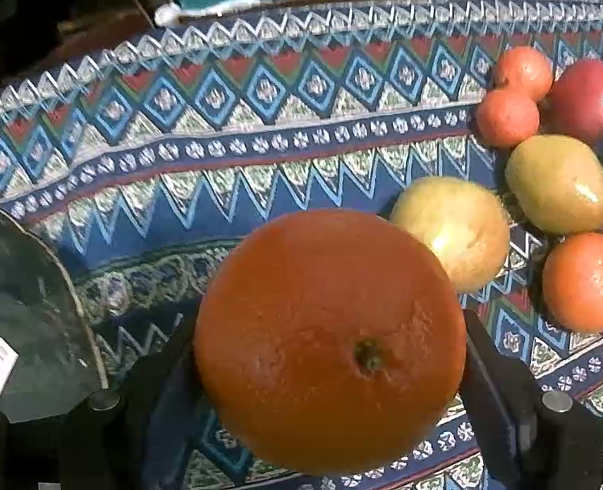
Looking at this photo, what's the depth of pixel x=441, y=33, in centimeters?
~30.6 centimeters
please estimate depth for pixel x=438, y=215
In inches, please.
~8.1 inches
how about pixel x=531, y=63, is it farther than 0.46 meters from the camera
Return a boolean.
False
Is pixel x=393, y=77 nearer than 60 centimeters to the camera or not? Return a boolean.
True
